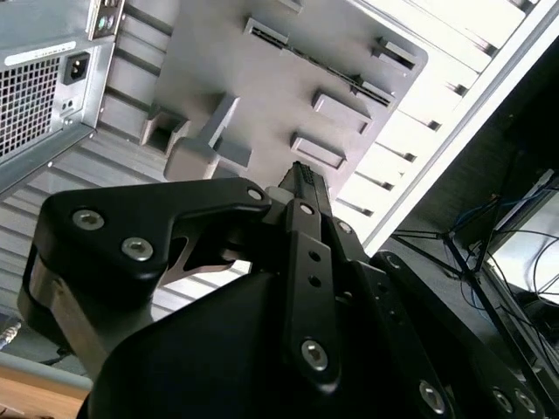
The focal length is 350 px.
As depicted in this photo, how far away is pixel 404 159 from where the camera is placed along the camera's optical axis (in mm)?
371

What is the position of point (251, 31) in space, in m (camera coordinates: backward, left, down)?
(-0.285, 0.022, -0.145)

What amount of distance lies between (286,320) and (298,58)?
11.46 inches

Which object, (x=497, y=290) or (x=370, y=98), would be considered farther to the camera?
(x=497, y=290)

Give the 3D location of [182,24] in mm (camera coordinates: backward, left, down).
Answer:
(-305, 85, -162)

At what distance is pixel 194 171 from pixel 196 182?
121 millimetres

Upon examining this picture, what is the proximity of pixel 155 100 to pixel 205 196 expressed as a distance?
278 millimetres

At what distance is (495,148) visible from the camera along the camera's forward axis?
1.197m

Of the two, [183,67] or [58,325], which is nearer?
[58,325]

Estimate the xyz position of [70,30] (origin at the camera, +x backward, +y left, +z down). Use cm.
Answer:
(-23.8, 14.5, -12.2)

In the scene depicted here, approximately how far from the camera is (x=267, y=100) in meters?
0.336

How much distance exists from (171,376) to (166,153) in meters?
0.295

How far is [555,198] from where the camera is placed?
1171 millimetres

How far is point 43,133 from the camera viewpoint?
0.291 metres

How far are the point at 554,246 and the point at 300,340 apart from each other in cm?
157.0

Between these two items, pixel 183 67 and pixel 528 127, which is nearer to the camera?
pixel 183 67

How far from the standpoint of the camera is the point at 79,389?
83.7cm

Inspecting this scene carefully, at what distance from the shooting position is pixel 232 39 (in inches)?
12.18

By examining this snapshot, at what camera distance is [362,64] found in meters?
0.315

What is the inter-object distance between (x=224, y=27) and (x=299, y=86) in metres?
0.085

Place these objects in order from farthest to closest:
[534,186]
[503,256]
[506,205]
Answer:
[503,256]
[506,205]
[534,186]

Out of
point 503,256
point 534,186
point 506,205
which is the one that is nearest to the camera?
point 534,186

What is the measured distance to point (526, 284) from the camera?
1356 mm
